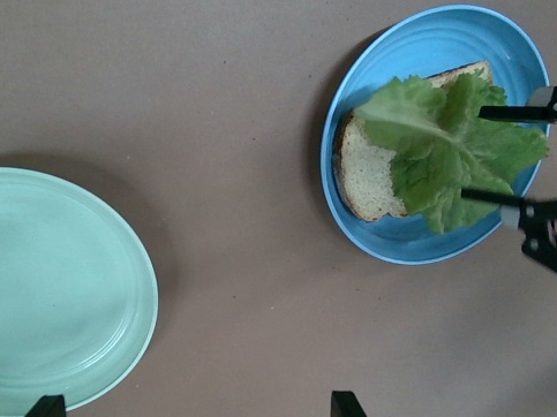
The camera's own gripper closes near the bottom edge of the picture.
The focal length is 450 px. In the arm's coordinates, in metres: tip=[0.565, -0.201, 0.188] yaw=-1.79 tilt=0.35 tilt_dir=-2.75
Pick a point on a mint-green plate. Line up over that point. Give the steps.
Mint-green plate: at (7, 287)
Going straight down, the gripper lands at: (163, 225)
Gap right in the image ≈ -0.117 m
Gap up in the image ≈ -0.035 m
Image right, in the arm's axes = (cos(yaw), sin(yaw)) = (cos(-1.79), sin(-1.79)) = (-0.217, -0.976)
Image up, in the arm's axes = (-sin(yaw), cos(yaw)) = (0.976, -0.217)
Move = gap right × image right + gap up × image up = -0.117 × (-0.217, -0.976) + (-0.035) × (0.976, -0.217) = (-0.009, 0.122) m
Target = tip + move = (0.565, -0.201) + (-0.009, 0.122) = (0.556, -0.079) m
Distance to move = √((-0.009)² + 0.122²) = 0.122 m
Lined up before the move (within 0.02 m)? 0.122 ≥ 0.02, so no
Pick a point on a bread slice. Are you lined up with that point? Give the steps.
Bread slice: at (360, 162)
Going straight down, the gripper lands at: (163, 225)
Gap right in the image ≈ 0.151 m
Gap up in the image ≈ 0.043 m
Image right, in the arm's axes = (cos(yaw), sin(yaw)) = (cos(-1.79), sin(-1.79)) = (-0.217, -0.976)
Image up, in the arm's axes = (-sin(yaw), cos(yaw)) = (0.976, -0.217)
Move = gap right × image right + gap up × image up = 0.151 × (-0.217, -0.976) + 0.043 × (0.976, -0.217) = (0.009, -0.157) m
Target = tip + move = (0.565, -0.201) + (0.009, -0.157) = (0.574, -0.358) m
Distance to move = √(0.009² + (-0.157)²) = 0.157 m
Lined up (within 0.02 m)? 0.157 ≥ 0.02, so no
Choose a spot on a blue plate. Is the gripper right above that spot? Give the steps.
Blue plate: at (445, 38)
Going straight down, the gripper lands at: (163, 225)
Gap right in the image ≈ 0.218 m
Gap up in the image ≈ 0.130 m
Image right, in the arm's axes = (cos(yaw), sin(yaw)) = (cos(-1.79), sin(-1.79)) = (-0.217, -0.976)
Image up, in the arm's axes = (-sin(yaw), cos(yaw)) = (0.976, -0.217)
Move = gap right × image right + gap up × image up = 0.218 × (-0.217, -0.976) + 0.130 × (0.976, -0.217) = (0.080, -0.241) m
Target = tip + move = (0.565, -0.201) + (0.080, -0.241) = (0.645, -0.442) m
Distance to move = √(0.080² + (-0.241)²) = 0.254 m
Lined up (within 0.02 m)? 0.254 ≥ 0.02, so no
